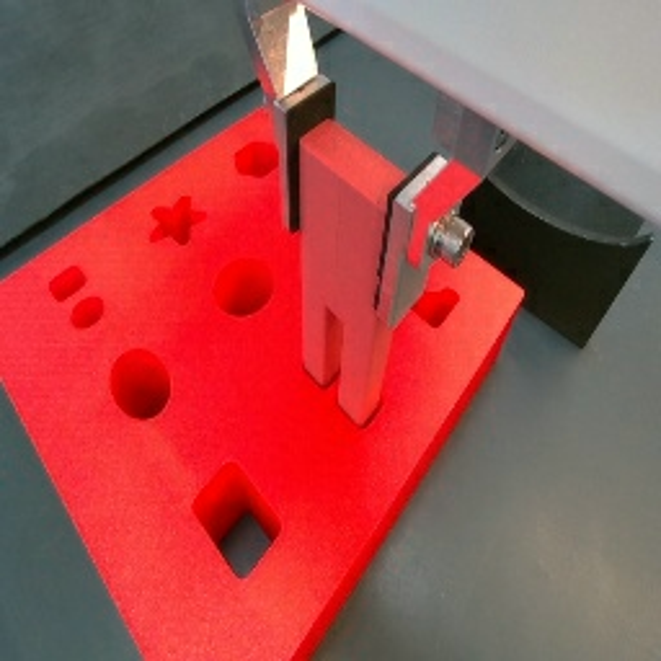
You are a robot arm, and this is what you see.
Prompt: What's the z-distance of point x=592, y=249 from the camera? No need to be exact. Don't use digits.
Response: two hundred forty-two millimetres

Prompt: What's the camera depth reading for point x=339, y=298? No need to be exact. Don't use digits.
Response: one hundred fifty-one millimetres

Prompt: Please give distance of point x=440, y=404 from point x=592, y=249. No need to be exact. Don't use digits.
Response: one hundred thirty-one millimetres

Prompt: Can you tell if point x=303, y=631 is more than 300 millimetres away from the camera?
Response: no

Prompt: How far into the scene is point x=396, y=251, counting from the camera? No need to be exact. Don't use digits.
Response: one hundred eleven millimetres

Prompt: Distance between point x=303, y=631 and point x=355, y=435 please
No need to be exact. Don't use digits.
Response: sixty-six millimetres

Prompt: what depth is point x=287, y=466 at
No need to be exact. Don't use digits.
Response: one hundred eighty-three millimetres

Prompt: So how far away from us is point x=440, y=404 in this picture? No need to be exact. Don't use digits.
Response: one hundred ninety-nine millimetres

